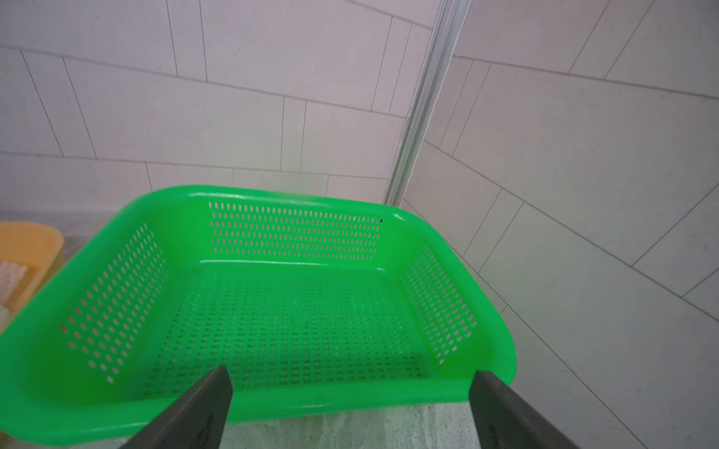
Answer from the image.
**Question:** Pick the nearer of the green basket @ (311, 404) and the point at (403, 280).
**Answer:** the green basket @ (311, 404)

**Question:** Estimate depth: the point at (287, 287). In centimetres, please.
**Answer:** approx. 35.5 cm

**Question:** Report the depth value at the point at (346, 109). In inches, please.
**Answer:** approx. 18.3 in

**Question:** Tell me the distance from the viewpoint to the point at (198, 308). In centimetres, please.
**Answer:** approx. 30.3 cm

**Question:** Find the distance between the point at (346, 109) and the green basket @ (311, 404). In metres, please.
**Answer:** approx. 0.441 m

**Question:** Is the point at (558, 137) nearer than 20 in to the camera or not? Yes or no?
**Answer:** yes

